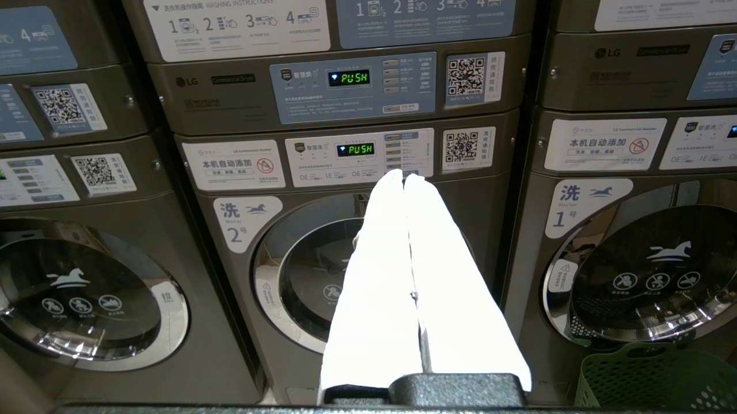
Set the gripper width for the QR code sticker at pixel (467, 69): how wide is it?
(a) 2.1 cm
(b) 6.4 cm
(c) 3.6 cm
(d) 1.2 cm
b
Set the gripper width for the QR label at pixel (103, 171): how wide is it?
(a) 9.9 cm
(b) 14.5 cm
a
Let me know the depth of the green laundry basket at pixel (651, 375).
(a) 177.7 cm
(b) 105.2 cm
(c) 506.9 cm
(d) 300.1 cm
b
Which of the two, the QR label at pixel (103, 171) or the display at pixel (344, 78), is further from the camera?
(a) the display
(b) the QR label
b
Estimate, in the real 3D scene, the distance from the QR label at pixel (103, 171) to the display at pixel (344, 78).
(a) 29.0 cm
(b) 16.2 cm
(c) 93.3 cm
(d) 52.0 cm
d
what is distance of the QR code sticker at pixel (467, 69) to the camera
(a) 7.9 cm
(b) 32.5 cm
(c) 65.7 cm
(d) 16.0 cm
c
